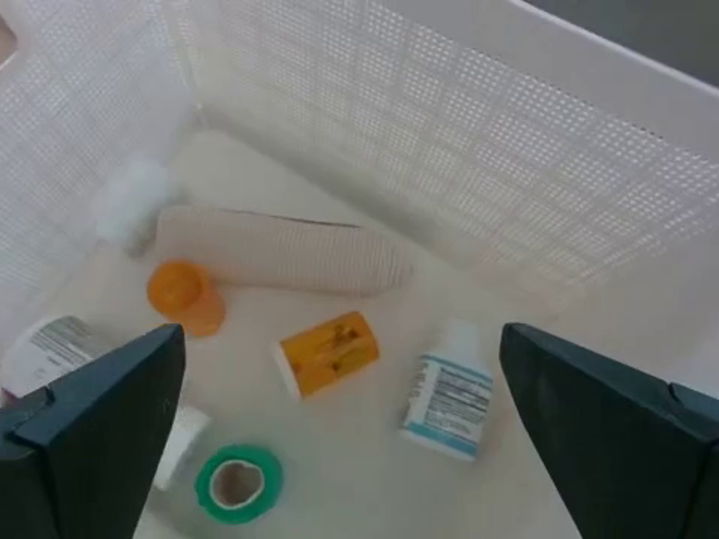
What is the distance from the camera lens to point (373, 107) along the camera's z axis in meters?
0.298

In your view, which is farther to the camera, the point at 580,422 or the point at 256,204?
the point at 256,204

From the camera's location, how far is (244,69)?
32.8 cm

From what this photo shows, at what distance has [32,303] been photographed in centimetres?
34.1

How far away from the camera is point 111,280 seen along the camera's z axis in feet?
1.201

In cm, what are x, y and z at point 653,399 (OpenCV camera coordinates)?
(4.2, 1.9, 7.4)

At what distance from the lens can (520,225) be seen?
32.1 cm

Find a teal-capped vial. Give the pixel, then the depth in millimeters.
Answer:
(234, 484), 306 millimeters

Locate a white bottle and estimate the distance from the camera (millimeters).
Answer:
[447, 403], 329 millimeters

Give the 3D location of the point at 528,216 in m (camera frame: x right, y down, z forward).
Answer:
(0.102, -0.033, 0.309)

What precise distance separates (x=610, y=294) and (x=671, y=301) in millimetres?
60

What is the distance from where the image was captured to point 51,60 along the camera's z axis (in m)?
0.261

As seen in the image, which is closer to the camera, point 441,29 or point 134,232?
point 441,29

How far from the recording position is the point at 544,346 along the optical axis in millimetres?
96

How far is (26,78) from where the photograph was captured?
252mm

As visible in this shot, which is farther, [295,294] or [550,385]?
[295,294]

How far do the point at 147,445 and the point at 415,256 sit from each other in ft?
1.065

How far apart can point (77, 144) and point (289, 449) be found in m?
0.254

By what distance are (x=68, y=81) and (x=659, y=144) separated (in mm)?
318
